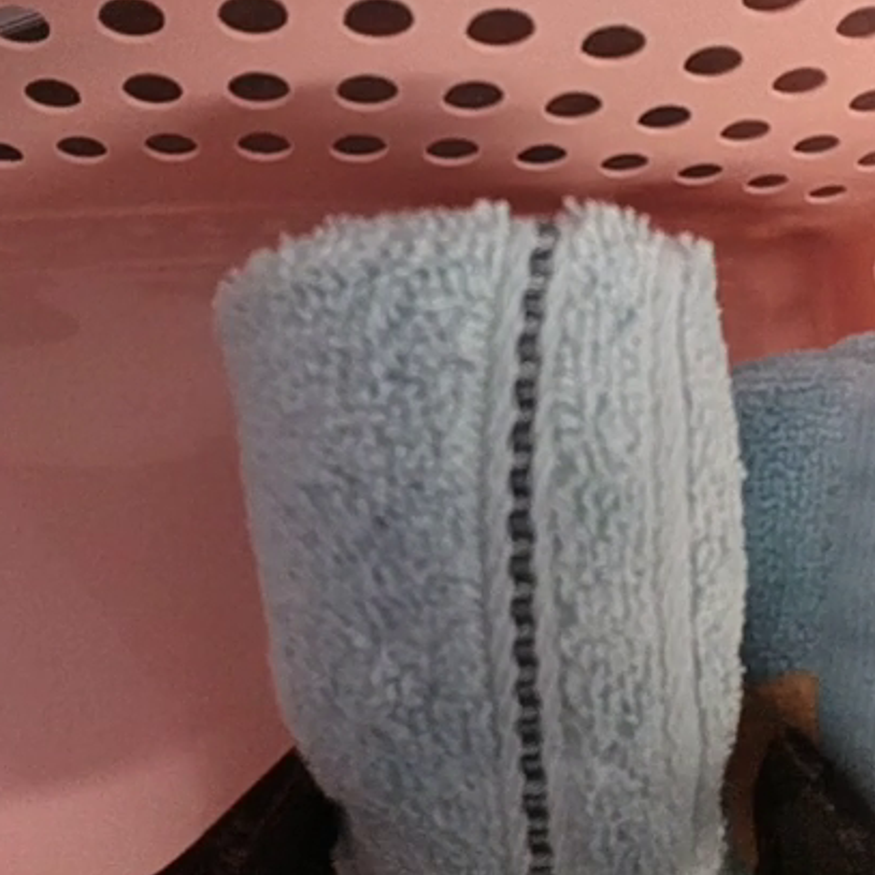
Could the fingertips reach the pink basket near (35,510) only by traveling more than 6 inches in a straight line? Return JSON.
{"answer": false}

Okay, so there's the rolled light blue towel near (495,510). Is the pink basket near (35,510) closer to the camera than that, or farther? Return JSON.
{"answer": "farther"}

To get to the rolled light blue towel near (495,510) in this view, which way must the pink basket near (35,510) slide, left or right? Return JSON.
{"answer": "right"}

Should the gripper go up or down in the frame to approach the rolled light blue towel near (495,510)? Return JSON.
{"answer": "up"}

